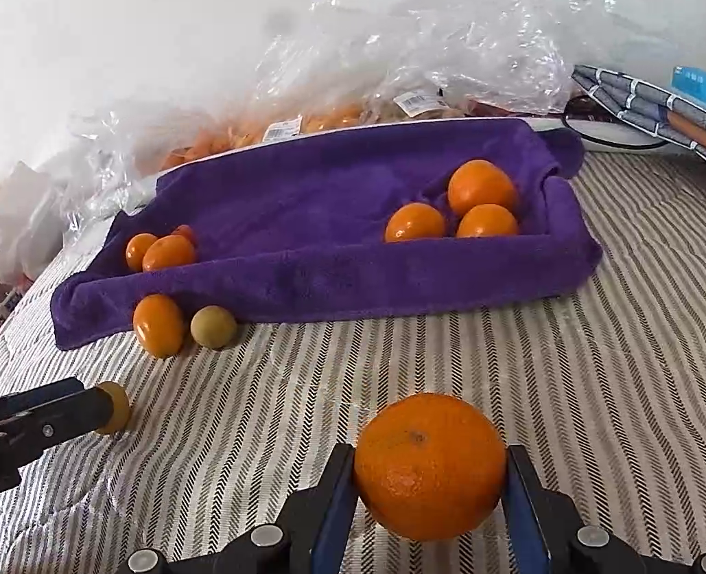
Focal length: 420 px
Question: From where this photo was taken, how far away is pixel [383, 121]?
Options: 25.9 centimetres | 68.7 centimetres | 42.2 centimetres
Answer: 42.2 centimetres

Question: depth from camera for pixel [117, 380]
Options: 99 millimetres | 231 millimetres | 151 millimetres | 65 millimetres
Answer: 231 millimetres

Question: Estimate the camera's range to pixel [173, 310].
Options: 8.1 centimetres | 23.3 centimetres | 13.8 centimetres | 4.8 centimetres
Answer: 23.3 centimetres

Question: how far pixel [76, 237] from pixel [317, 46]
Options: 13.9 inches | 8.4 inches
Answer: 13.9 inches

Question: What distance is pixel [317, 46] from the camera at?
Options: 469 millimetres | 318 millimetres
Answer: 469 millimetres

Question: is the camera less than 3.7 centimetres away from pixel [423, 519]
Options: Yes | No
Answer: No

